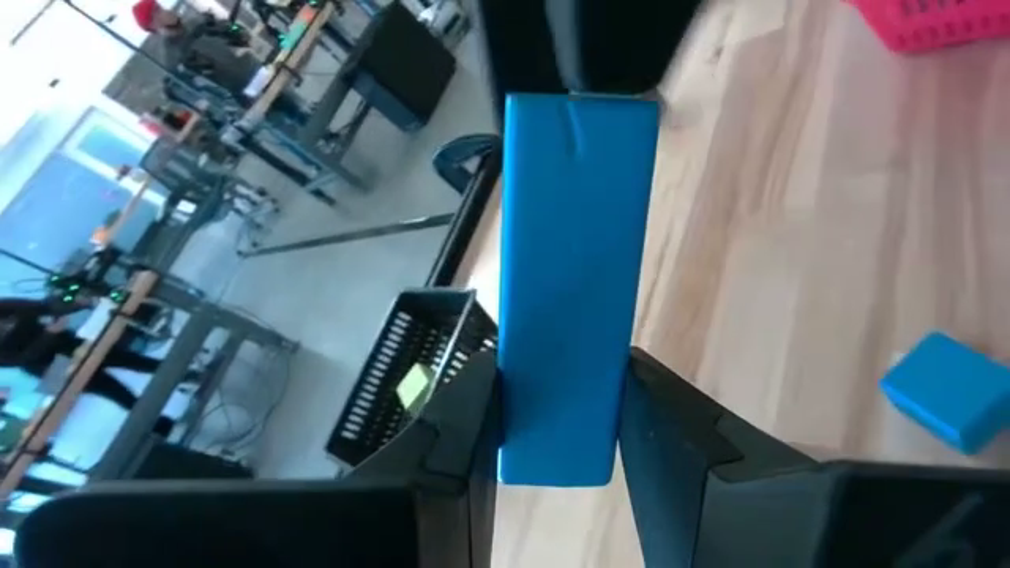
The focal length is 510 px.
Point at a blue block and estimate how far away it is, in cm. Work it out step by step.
Location: (944, 385)
Edge pixels: (927, 427), (976, 354)
Apparent size = √((976 - 927)² + (427 - 354)²) = 88 px
Actual size ≈ 3.2 cm
Distance = focal length · actual size / apparent size = 510 · 3.2 / 88 = 18.5 cm
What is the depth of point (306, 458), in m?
2.382
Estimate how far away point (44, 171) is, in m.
3.587
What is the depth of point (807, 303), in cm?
26.6
